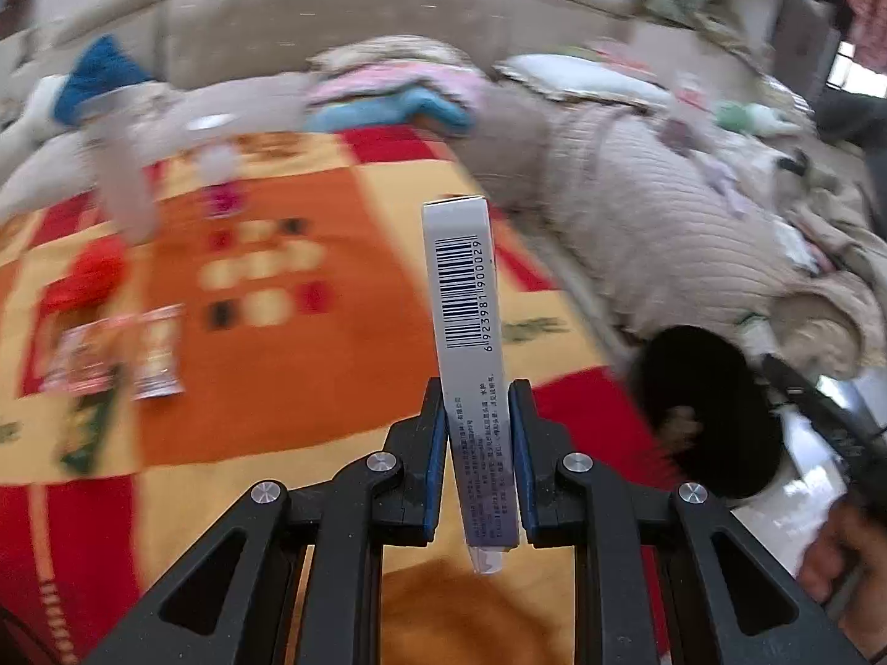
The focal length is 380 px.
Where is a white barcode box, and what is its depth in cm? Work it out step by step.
Location: (467, 329)
Edge pixels: (441, 388), (506, 381)
Span in the image = √((506 − 441)² + (388 − 381)²) = 65 px
True span ≈ 1.8 cm
Distance from the camera = focal length × true span / span in the image = 380 × 1.8 / 65 = 10.5 cm
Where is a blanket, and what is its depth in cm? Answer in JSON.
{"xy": [358, 329], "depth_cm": 27.1}
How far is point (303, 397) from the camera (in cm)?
22.7
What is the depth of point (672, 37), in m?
1.37
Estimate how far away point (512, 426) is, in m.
0.10
